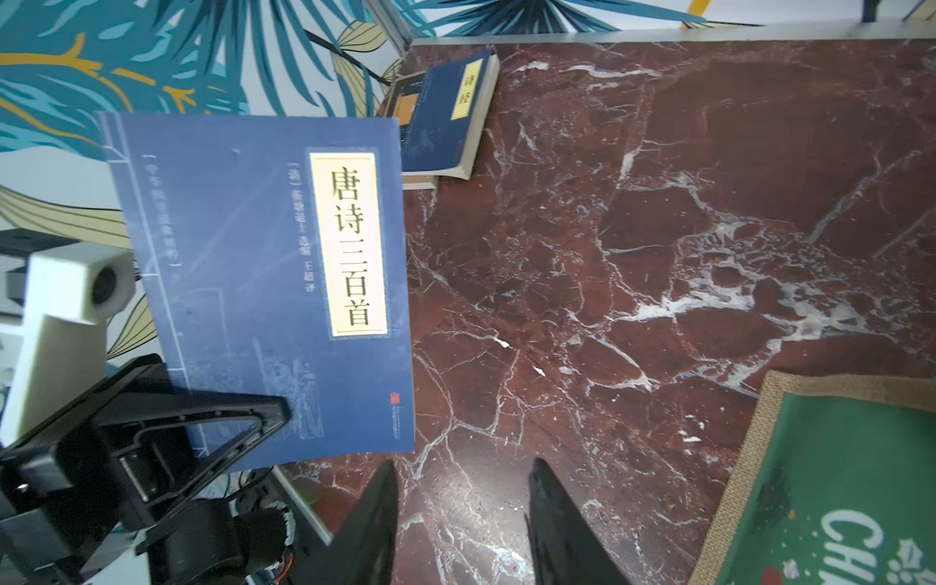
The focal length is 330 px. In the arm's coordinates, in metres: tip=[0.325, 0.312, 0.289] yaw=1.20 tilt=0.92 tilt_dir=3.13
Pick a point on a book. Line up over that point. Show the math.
Book: at (261, 204)
Spot straight below the gripper: (575, 443)
Gap right in the picture ≈ -0.103 m
Gap up in the picture ≈ 0.107 m
Picture right, in the arm's axes = (cos(yaw), sin(yaw)) = (cos(1.20), sin(1.20)) = (0.362, 0.932)
Picture up, in the arm's axes = (-sin(yaw), cos(yaw)) = (-0.932, 0.362)
Move = gap right * picture right + gap up * picture up = -0.103 * (0.362, 0.932) + 0.107 * (-0.932, 0.362) = (-0.137, -0.057) m
New position = tip + move = (0.325, 0.312) + (-0.137, -0.057) = (0.188, 0.255) m
Length of the move = sqrt((-0.137)^2 + (-0.057)^2) = 0.148 m
Lined up already (within 0.02 m)? 0.148 >= 0.02, so no
